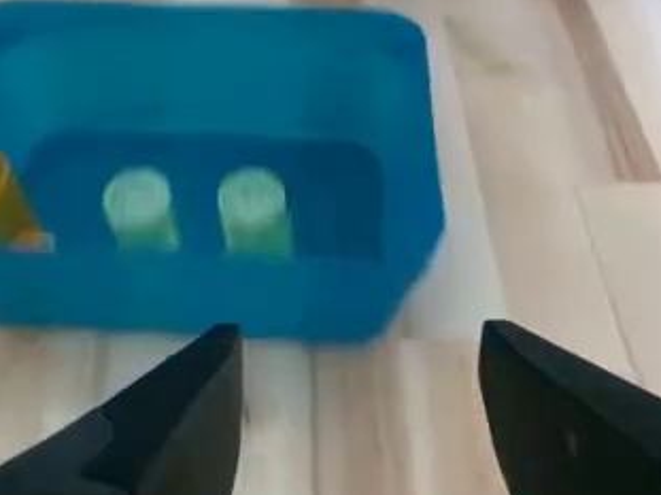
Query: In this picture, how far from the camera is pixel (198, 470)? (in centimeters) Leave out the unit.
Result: 7.5
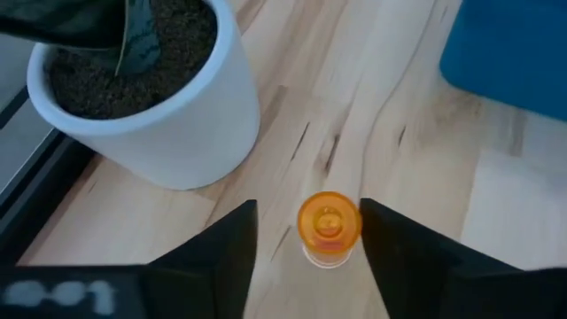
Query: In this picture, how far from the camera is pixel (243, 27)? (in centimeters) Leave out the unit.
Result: 22.3
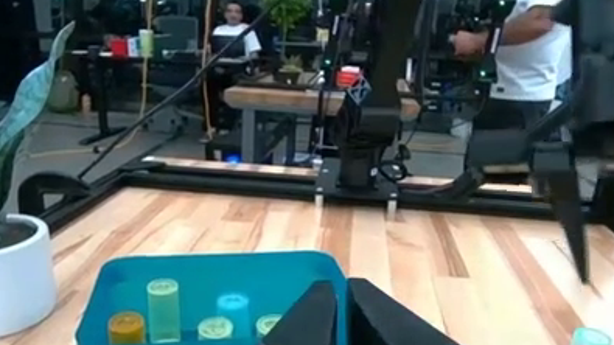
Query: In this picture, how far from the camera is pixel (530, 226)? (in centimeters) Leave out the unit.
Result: 71.0
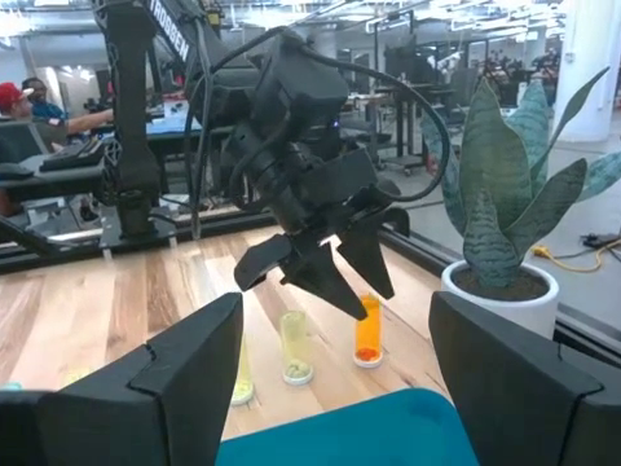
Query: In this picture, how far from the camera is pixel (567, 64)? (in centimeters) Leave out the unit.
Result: 379.5
